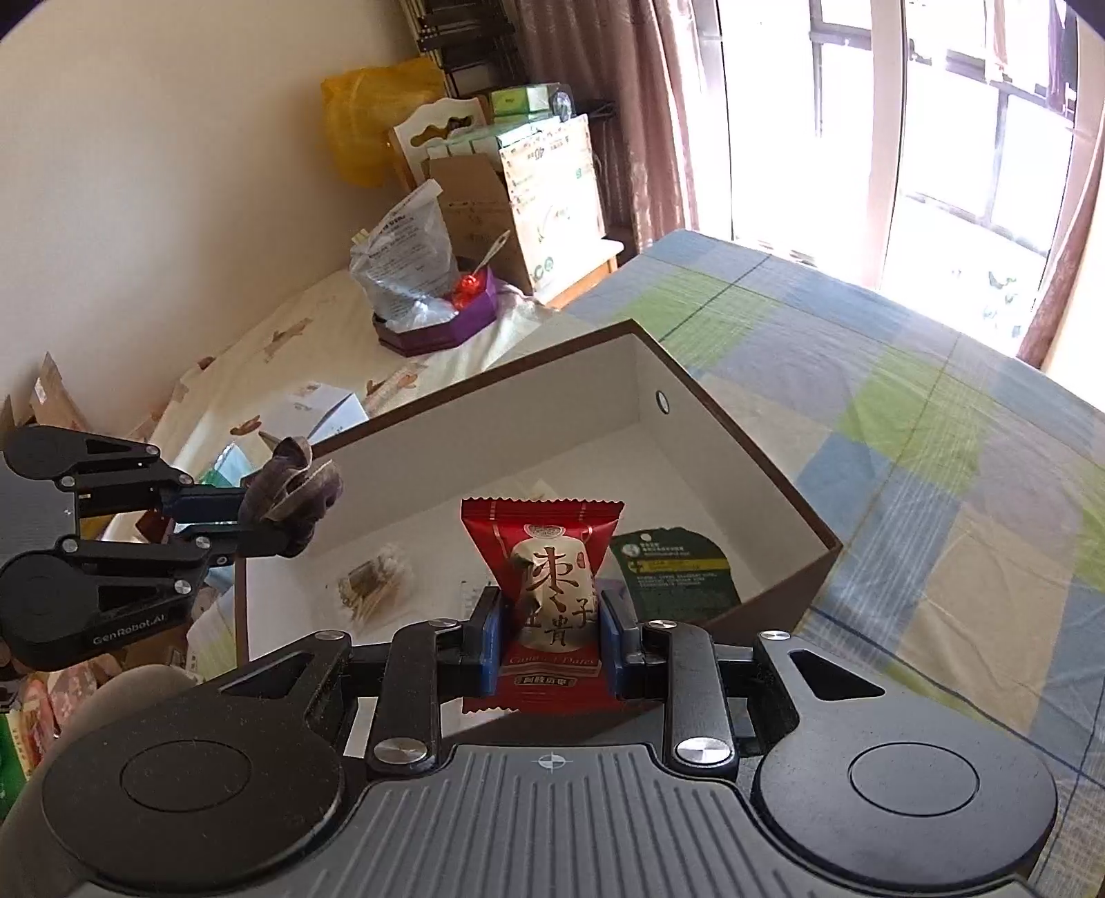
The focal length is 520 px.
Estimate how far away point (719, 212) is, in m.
1.67
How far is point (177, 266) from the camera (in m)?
1.18
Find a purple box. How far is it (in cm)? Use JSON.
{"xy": [447, 335], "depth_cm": 110.4}
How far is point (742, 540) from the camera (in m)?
0.37
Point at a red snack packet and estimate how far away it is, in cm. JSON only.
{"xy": [543, 550], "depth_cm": 13.4}
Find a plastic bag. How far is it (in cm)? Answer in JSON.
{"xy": [362, 101], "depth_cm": 114.0}
